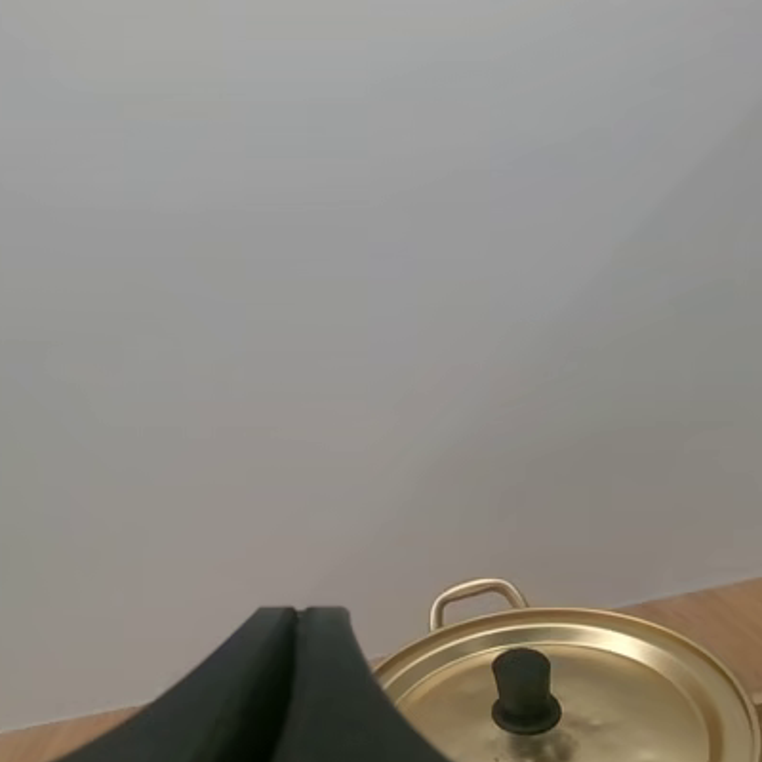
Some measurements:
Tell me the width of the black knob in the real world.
2.1 centimetres.

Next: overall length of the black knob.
3.3 centimetres.

